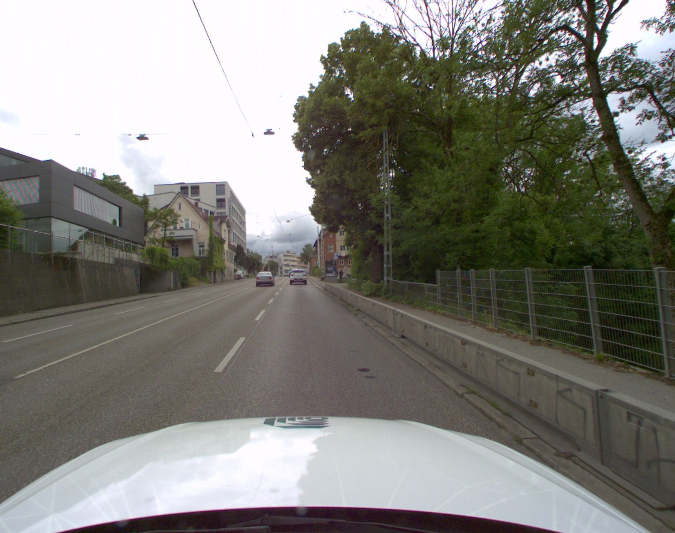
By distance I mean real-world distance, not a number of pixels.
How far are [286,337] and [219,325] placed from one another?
2.66 metres

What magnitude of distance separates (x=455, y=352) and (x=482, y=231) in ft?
35.4

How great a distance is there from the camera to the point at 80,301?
1990cm

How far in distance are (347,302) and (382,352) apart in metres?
10.1

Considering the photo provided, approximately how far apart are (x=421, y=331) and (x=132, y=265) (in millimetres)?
28949

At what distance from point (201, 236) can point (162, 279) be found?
18785mm

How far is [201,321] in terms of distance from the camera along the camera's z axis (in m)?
11.4

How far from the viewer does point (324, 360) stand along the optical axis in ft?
21.5

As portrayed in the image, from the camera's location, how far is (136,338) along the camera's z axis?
8546mm

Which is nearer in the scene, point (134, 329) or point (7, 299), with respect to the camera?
point (134, 329)

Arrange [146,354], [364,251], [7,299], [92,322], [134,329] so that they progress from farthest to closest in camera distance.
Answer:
[364,251] > [7,299] > [92,322] > [134,329] > [146,354]

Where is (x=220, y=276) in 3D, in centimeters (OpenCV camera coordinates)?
(-1821, 148, 5920)

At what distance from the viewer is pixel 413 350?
7251mm

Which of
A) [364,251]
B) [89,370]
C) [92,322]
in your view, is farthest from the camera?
[364,251]

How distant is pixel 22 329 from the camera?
37.0ft

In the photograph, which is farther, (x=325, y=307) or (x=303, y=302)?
(x=303, y=302)

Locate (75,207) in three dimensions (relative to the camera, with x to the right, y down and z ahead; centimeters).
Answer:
(-2184, -489, 3042)

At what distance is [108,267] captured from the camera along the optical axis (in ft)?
78.3

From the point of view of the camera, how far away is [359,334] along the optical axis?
30.3ft

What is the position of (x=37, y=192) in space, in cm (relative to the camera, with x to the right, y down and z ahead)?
(-2275, -555, 2735)

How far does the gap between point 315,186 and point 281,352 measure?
17971mm

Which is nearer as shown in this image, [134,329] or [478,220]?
[134,329]

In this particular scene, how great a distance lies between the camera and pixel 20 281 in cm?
1554
